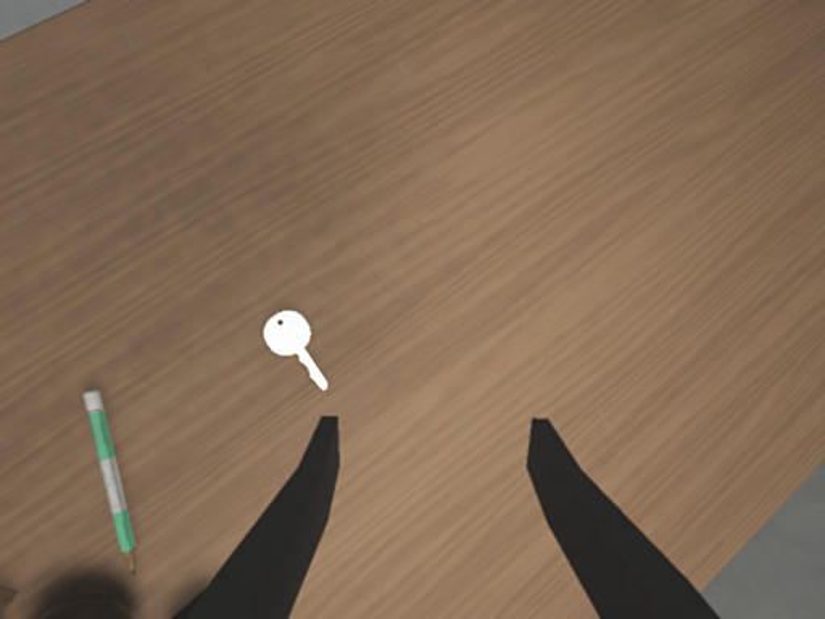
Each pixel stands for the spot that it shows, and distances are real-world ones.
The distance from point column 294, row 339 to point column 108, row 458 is 12.5 cm.
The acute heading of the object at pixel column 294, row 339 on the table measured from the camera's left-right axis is 50 degrees.
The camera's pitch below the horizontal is 72 degrees.
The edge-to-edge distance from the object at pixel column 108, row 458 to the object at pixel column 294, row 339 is 9.6 cm.
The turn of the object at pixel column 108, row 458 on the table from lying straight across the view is 81 degrees.
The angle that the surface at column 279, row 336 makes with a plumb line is 90 degrees.
